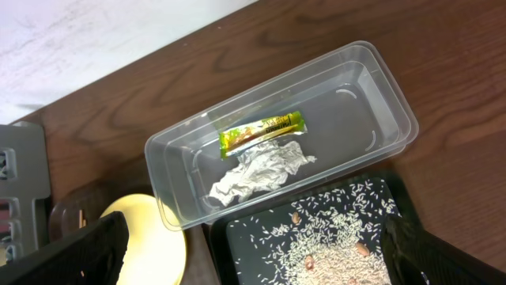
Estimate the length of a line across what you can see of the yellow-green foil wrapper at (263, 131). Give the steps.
Real size ≈ 13.4 cm
Endpoints: (219, 146), (303, 119)
Size in the image = √((303 − 219)² + (146 − 119)²) = 88 px
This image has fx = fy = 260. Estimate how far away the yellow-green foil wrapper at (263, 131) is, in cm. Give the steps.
Distance from the camera = focal length × real size / size in the image = 260 × 13.4 / 88 = 39.6 cm
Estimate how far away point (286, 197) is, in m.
0.386
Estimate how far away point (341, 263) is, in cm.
35.1
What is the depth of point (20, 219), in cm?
45.2
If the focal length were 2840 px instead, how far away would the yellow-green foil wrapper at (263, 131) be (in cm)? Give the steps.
Distance from the camera = focal length × real size / size in the image = 2840 × 13.4 / 88 = 432.5 cm
